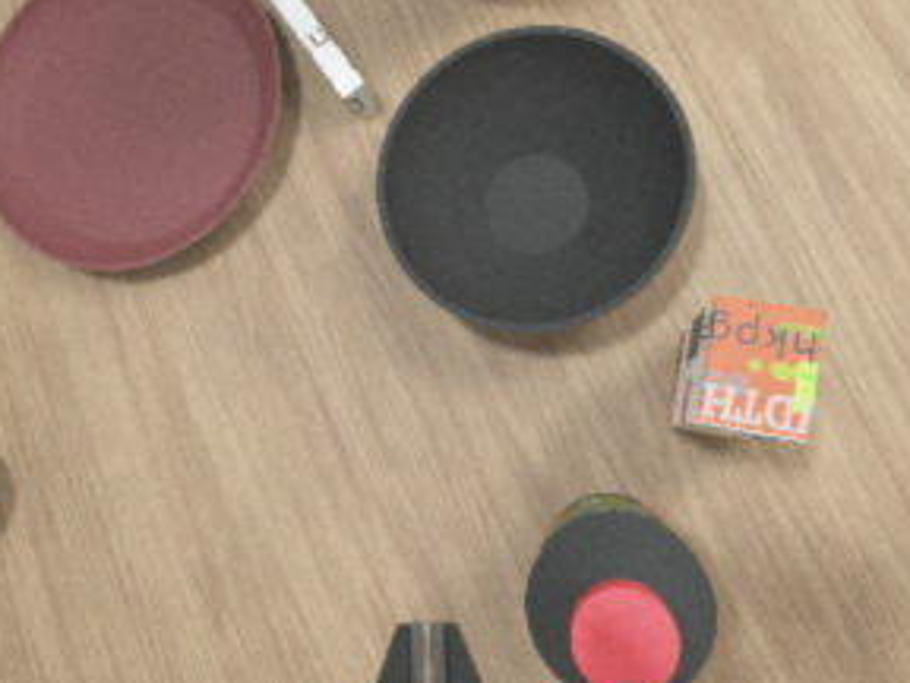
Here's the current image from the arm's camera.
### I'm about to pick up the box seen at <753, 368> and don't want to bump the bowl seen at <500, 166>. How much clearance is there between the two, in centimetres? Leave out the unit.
2.4

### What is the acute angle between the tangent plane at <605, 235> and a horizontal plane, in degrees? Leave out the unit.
39

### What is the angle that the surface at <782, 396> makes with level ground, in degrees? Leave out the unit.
0

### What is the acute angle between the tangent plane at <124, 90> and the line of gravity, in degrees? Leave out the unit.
90

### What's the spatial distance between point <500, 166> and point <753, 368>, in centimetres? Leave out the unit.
18.2

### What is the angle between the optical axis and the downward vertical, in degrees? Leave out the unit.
11

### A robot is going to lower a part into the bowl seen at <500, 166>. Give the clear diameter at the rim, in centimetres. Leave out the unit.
13.4

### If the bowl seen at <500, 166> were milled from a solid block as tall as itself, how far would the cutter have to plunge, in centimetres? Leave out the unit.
4.5

